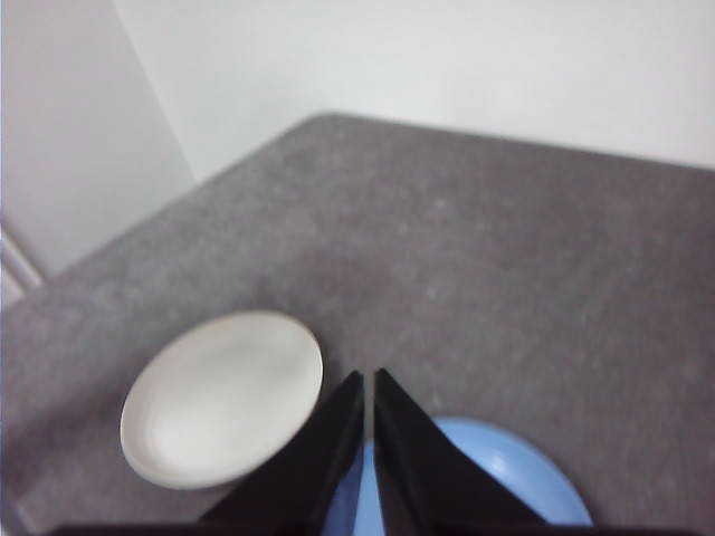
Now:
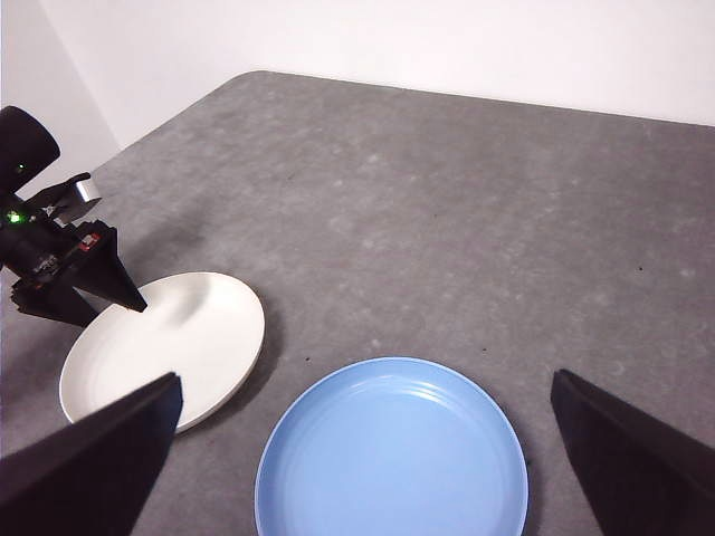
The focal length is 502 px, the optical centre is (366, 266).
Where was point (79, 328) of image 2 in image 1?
[143, 364]
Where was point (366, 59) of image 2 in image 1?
[437, 104]
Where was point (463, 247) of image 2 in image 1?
[533, 303]
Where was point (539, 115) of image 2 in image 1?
[618, 165]
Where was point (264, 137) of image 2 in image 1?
[331, 179]
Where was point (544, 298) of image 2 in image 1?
[625, 367]
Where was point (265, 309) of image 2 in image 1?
[324, 355]
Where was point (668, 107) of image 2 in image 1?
out of view
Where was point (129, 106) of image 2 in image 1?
[206, 142]
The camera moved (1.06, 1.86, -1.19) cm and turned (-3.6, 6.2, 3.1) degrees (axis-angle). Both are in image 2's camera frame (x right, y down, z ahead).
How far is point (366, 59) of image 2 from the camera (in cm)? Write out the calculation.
In image 1: (437, 104)
Lens distortion: small
With the camera's turn undone = (437, 104) rotated by (3.6, -6.2, -3.1) degrees = (373, 68)
Shift in y = 68 - 59 = 9 px, too small to triangulate
Depth by eye ≈ 86.5 cm
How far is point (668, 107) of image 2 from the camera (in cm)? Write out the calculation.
In image 1: out of view, so can't triangulate
Depth by eye ≈ 67.2 cm
